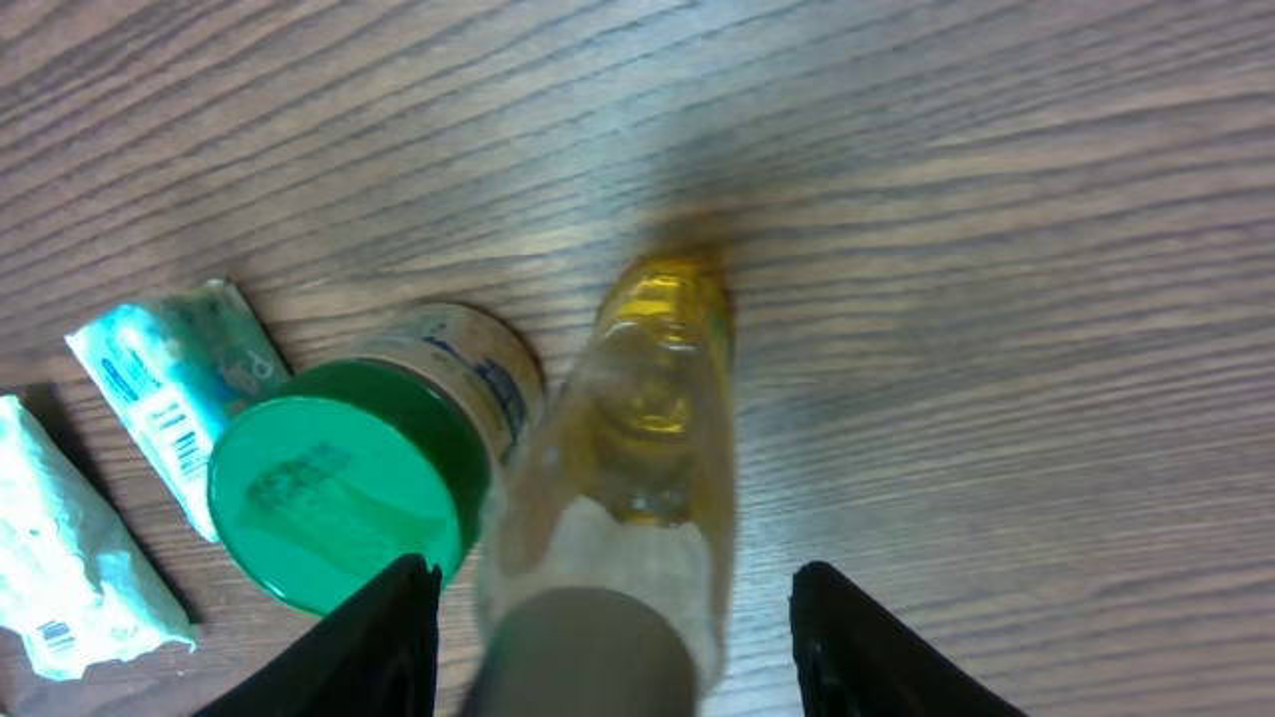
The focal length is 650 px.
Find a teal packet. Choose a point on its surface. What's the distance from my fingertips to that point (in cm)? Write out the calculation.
Where the fingertips would meet: pixel (630, 592), depth ≈ 9.5 cm
Teal packet: pixel (174, 351), depth ≈ 19.1 cm
Ahead = object depth - fingertip depth = 19.1 - 9.5 = 9.6 cm
Right of the fingertips ≈ -13.6 cm
Down from the fingertips ≈ -3.6 cm
Straight-line distance = √(ahead² + right² + down²) = √(9.6² + (-13.6)² + (-3.6)²) = 17.0 cm
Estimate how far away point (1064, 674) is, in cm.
24.4
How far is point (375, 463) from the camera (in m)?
0.150
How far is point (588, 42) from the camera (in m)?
0.190
